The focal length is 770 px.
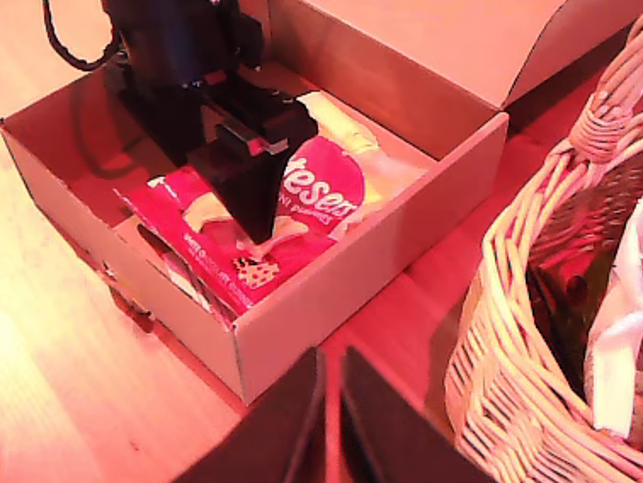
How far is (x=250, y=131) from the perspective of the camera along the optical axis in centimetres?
34.9

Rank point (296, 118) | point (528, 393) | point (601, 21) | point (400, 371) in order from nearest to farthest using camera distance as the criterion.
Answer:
point (528, 393)
point (296, 118)
point (400, 371)
point (601, 21)

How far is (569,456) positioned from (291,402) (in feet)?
0.55

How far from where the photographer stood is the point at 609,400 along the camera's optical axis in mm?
246

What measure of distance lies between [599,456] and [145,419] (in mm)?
215

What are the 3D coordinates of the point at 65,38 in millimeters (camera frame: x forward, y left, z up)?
(567, 190, 151)

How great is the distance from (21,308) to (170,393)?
10.1 cm

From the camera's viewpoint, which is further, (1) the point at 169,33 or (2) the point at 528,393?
(1) the point at 169,33

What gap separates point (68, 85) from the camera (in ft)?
1.42

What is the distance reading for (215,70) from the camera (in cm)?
36.7

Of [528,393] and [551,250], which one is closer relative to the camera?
[528,393]

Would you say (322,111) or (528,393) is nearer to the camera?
(528,393)

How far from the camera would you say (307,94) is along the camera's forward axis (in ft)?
1.67

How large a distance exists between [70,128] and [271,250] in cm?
14.7

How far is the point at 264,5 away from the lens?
1.717 feet

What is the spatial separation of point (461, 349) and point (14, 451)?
0.700 ft

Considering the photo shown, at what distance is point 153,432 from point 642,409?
0.22 metres

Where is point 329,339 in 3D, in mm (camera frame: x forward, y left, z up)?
(400, -4, -51)

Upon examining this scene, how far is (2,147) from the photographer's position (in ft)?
1.62

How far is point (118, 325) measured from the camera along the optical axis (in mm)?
406

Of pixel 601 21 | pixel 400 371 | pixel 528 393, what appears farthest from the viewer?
pixel 601 21

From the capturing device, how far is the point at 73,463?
0.36 meters

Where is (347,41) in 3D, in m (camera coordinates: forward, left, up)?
(0.483, -0.017, 0.127)
